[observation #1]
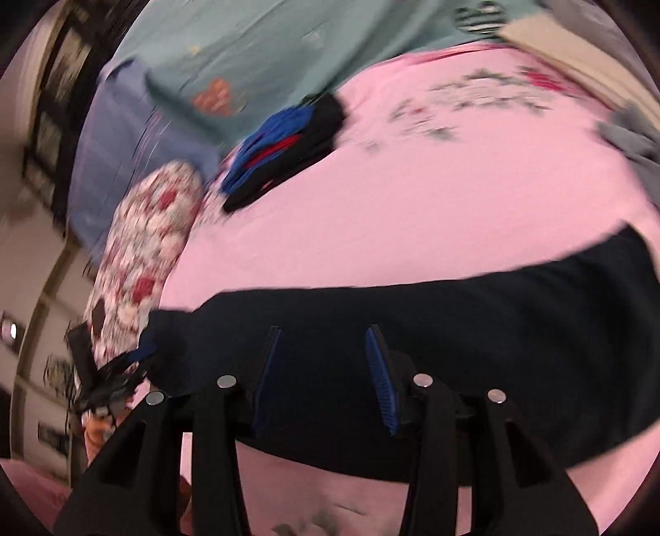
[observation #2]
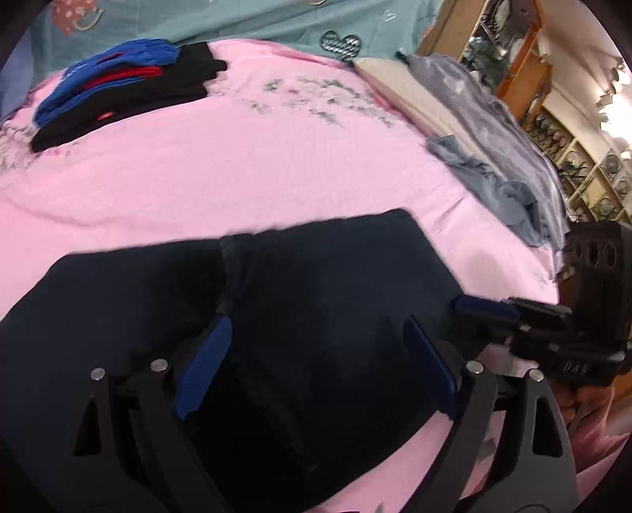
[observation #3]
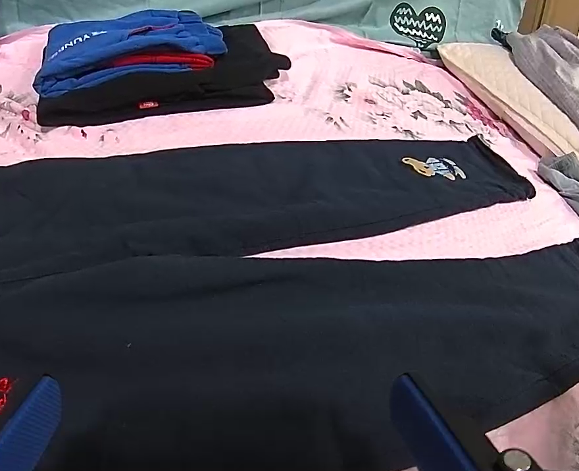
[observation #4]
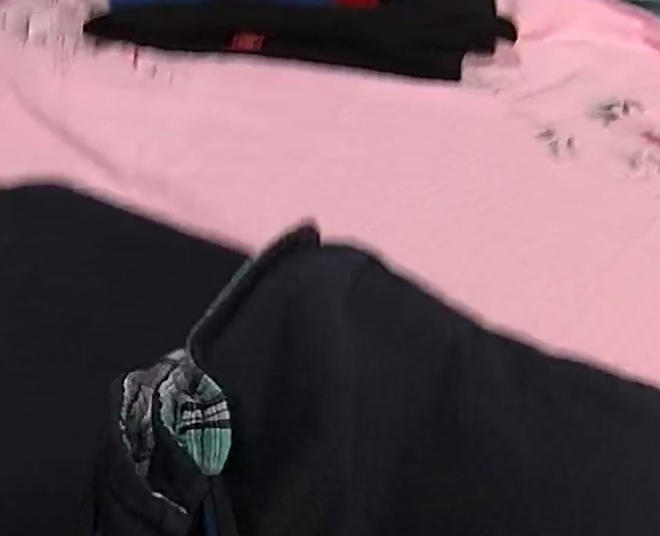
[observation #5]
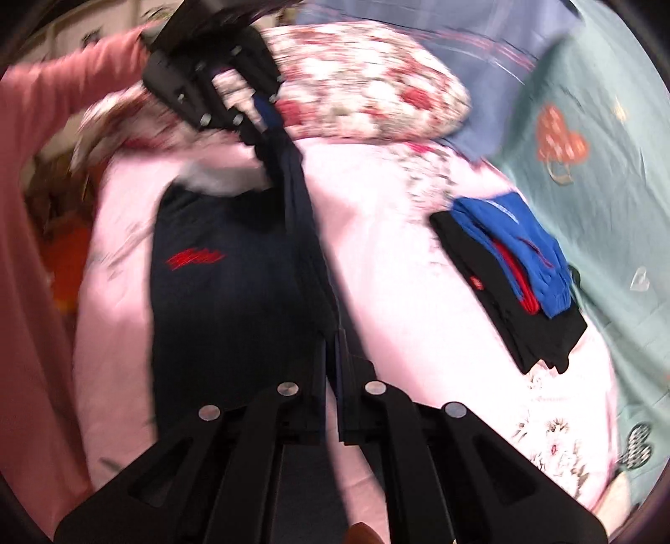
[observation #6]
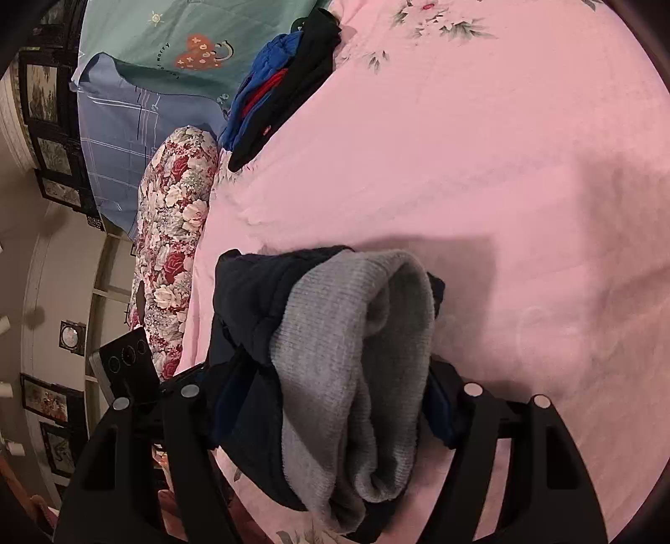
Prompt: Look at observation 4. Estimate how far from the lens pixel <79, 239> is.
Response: 21.8cm

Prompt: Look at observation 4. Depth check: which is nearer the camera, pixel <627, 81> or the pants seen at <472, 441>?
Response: the pants seen at <472, 441>

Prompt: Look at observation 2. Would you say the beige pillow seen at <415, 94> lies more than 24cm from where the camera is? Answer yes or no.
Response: yes

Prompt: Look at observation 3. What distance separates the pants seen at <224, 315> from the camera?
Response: 21.9cm

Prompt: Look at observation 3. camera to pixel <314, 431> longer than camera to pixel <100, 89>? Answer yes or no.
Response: no

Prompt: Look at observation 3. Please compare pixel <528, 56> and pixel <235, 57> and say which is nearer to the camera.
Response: pixel <235, 57>

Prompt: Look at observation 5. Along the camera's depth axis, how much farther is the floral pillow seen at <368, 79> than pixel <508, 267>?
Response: 10.2cm

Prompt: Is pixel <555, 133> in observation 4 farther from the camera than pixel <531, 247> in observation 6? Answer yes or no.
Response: yes

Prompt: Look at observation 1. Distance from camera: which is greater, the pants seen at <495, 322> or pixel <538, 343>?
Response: the pants seen at <495, 322>

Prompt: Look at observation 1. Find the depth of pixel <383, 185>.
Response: 28.8cm

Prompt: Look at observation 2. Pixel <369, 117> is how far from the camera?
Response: 40.9cm

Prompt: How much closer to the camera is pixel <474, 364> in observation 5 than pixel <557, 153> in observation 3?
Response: 30.7cm

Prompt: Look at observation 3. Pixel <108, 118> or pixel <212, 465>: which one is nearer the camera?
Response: pixel <212, 465>

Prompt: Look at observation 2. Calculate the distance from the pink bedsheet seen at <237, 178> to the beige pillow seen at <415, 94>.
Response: 54.5cm

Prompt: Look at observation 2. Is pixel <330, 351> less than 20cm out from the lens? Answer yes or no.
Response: yes

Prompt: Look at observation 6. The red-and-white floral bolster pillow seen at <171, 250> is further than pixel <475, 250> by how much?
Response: 45.4cm

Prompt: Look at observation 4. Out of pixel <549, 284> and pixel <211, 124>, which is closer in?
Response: pixel <549, 284>

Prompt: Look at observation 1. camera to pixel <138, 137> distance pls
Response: 63.6cm

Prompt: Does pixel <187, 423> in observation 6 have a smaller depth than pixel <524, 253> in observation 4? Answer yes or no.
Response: yes

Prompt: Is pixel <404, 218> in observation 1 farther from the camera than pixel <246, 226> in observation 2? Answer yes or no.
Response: yes

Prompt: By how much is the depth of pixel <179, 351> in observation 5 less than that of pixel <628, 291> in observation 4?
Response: 7.8cm

